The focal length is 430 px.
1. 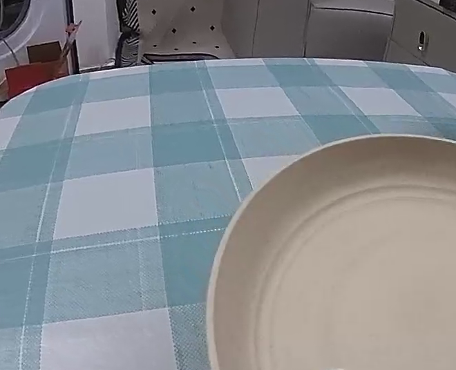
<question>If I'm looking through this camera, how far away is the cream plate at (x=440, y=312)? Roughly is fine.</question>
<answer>The camera is 14 cm from the cream plate at (x=440, y=312).</answer>
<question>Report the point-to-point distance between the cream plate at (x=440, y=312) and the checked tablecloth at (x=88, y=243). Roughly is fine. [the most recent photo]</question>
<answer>roughly 22 cm</answer>
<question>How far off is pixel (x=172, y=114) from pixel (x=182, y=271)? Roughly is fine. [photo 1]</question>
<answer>It's about 22 cm.</answer>
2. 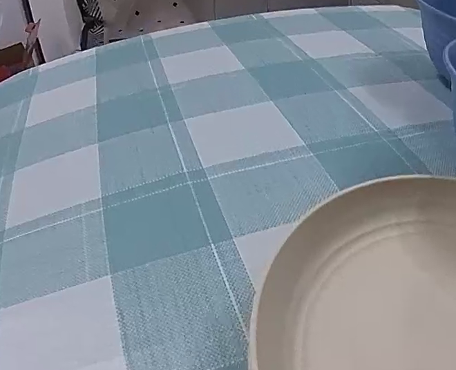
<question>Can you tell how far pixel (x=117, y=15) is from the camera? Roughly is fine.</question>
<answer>It's about 201 cm away.</answer>
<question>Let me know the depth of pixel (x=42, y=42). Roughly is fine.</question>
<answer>Roughly 151 cm.</answer>
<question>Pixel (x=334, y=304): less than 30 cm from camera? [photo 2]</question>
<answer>Yes.</answer>
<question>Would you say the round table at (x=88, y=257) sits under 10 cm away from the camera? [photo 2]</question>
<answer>No.</answer>
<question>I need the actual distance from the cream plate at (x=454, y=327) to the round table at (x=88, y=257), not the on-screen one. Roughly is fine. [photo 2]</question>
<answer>21 cm</answer>
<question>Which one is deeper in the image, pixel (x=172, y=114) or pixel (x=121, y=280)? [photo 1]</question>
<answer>My answer is pixel (x=172, y=114).</answer>
